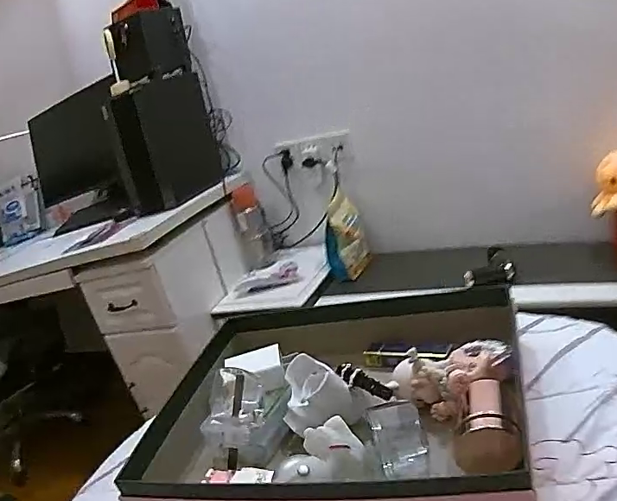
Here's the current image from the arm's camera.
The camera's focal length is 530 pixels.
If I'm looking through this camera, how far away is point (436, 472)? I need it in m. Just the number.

0.32

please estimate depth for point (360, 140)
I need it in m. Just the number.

1.53

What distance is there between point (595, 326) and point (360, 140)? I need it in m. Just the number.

1.17

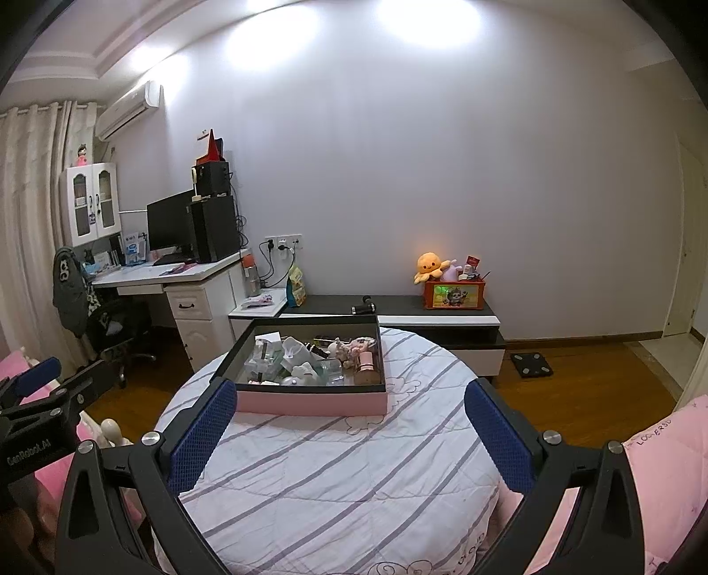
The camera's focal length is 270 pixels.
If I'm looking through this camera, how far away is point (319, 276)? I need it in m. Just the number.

1.67

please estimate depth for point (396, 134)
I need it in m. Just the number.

1.28

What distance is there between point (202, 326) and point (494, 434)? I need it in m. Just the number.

1.50

